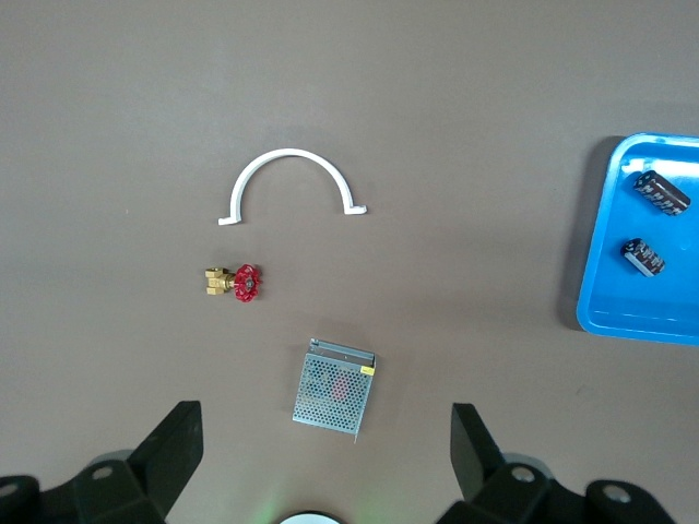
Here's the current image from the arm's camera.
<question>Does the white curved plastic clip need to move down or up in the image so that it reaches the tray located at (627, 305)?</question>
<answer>down</answer>
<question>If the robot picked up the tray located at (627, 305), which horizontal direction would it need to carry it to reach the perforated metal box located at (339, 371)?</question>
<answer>left</answer>
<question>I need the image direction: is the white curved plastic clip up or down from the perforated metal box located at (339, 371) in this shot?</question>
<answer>up</answer>
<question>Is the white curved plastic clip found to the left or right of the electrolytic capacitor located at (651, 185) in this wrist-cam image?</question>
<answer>left</answer>
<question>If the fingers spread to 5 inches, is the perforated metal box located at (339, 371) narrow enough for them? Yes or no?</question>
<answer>Yes.</answer>
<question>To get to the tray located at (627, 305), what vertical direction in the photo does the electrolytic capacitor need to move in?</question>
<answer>down</answer>
